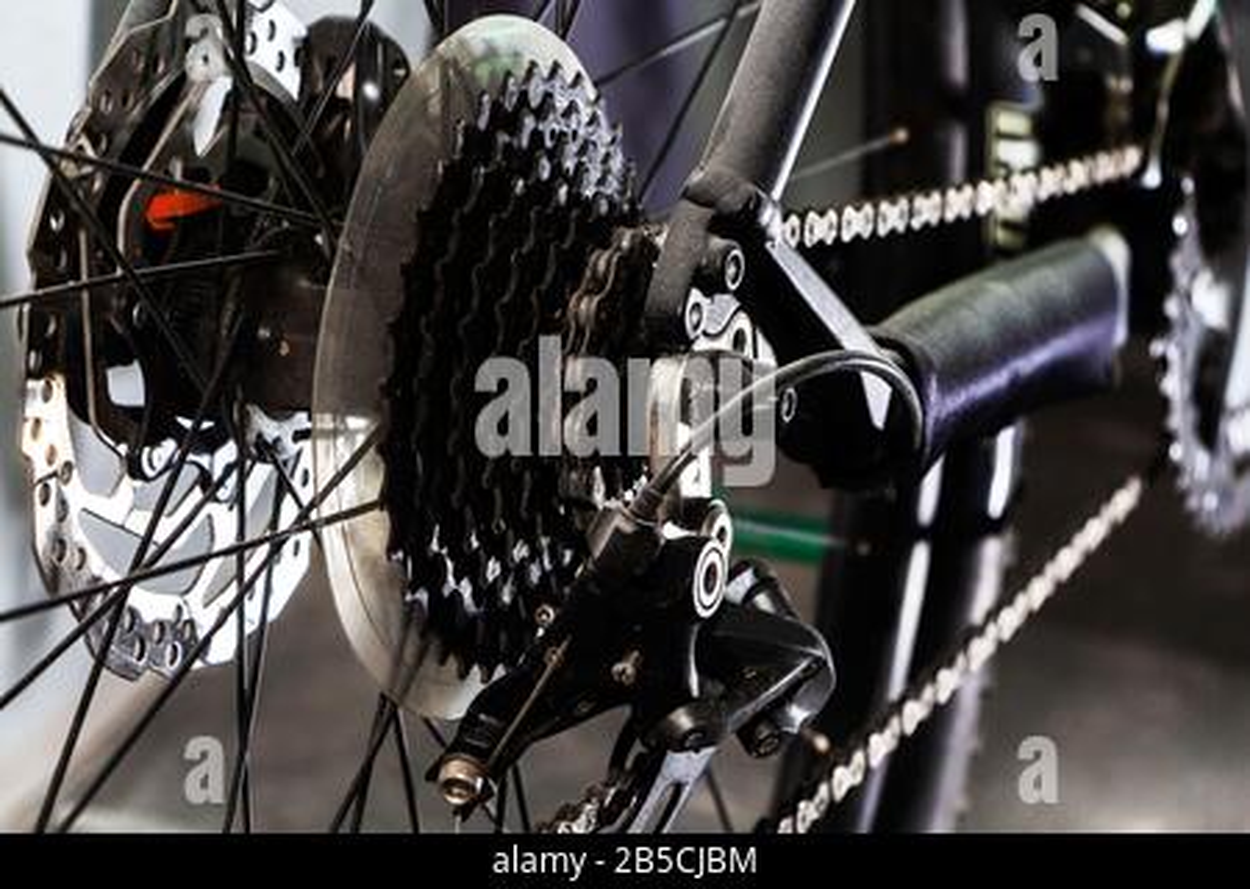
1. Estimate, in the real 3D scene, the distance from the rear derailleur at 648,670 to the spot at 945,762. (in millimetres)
318 millimetres.
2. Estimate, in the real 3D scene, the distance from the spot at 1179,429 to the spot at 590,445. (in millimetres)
397 millimetres.
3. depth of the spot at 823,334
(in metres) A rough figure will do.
0.80 metres.
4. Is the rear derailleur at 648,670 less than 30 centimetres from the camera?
No.
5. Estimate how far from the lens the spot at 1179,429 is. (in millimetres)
1130 millimetres.
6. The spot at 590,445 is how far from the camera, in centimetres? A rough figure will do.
78 centimetres.
